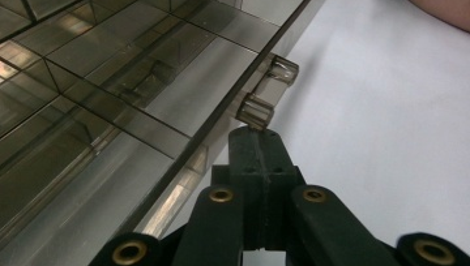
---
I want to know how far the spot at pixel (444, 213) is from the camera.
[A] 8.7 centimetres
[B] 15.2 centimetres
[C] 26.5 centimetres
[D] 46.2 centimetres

B

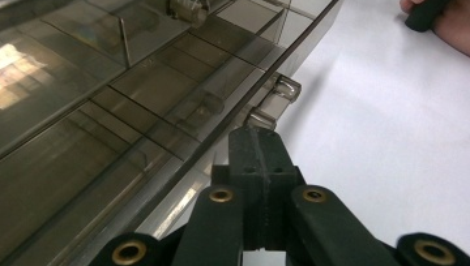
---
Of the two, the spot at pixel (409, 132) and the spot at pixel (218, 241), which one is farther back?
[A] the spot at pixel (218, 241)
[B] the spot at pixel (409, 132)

B

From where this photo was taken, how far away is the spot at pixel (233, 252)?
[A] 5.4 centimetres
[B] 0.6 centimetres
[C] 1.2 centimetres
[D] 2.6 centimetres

A

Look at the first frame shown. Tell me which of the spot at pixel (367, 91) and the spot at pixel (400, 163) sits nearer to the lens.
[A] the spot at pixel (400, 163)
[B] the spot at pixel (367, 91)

A

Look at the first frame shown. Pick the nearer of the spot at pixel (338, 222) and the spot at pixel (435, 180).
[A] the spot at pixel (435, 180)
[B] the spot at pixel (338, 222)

B

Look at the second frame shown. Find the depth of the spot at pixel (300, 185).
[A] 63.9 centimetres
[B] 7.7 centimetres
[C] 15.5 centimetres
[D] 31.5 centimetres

B

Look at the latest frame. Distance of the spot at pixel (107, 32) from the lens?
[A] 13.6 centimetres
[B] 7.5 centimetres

B

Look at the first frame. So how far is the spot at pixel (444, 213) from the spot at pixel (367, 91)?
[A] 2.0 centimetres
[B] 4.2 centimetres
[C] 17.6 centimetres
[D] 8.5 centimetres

D

